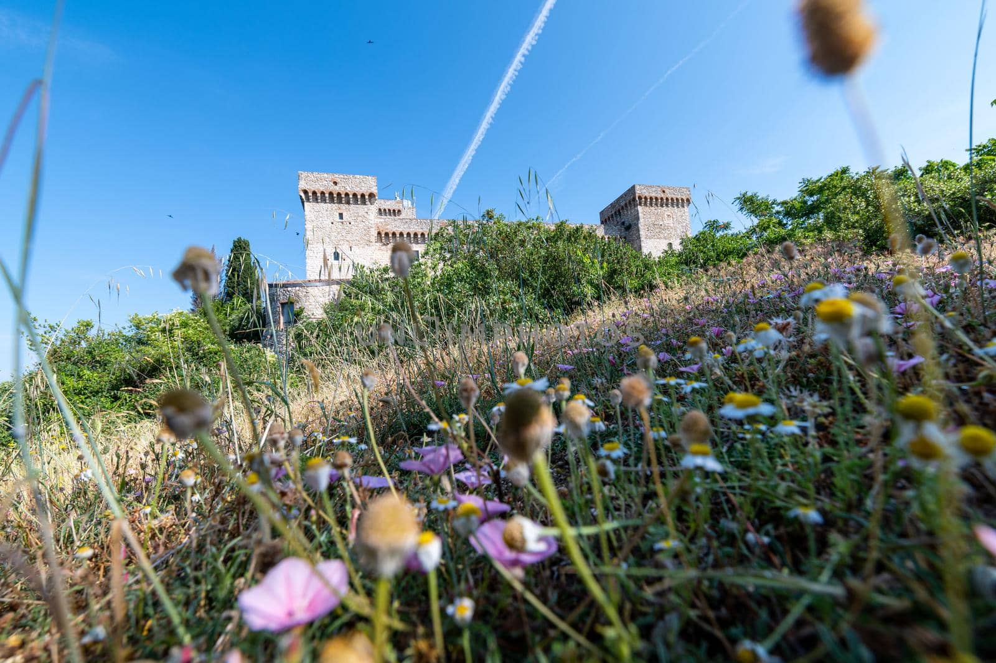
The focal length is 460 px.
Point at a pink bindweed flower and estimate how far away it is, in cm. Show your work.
Position in the image: (294, 594)
Opposite edges: (242, 614), (347, 574)
Apparent size = √((347 - 242)² + (614 - 574)²) = 112 px
Actual size ≈ 3.0 cm
Depth = focal length × actual size / apparent size = 460 × 3.0 / 112 = 12.3 cm
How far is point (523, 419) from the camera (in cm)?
12.2
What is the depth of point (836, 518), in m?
0.155
